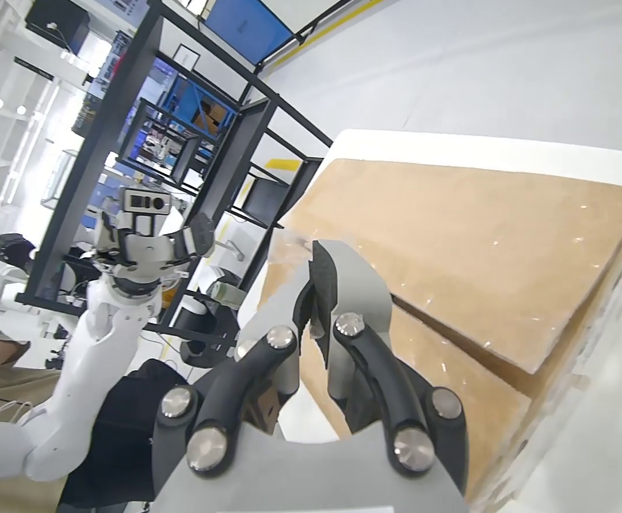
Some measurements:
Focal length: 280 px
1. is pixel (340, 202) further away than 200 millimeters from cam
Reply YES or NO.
YES
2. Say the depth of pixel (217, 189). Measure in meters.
0.832 meters
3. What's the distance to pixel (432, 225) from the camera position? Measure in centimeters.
21.3 centimeters
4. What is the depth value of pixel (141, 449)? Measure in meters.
0.728 meters
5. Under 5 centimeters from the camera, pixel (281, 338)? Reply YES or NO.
NO
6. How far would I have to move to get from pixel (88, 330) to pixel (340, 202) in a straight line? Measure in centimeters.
43.7 centimeters
